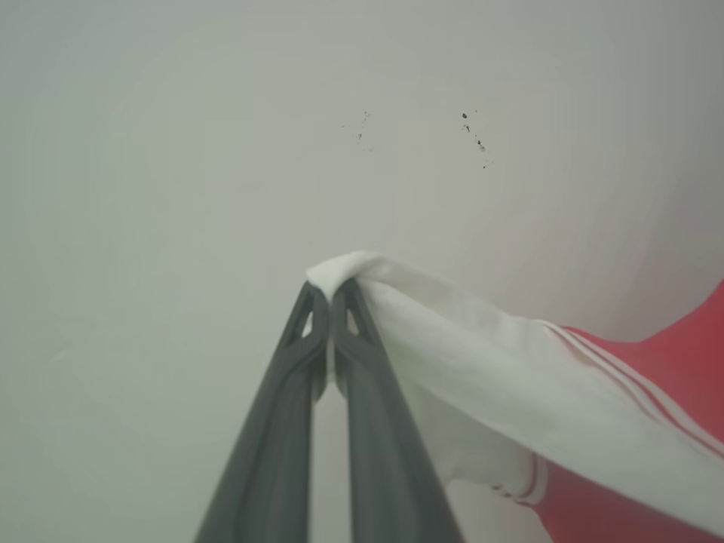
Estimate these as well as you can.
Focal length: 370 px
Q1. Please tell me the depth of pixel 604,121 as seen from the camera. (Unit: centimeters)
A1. 32.5cm

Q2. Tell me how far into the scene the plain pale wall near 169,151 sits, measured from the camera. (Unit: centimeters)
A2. 29.1cm

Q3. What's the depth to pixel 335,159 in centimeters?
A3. 32.0cm

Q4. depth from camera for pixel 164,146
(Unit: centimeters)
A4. 29.0cm

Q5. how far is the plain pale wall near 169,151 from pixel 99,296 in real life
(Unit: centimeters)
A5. 13.1cm

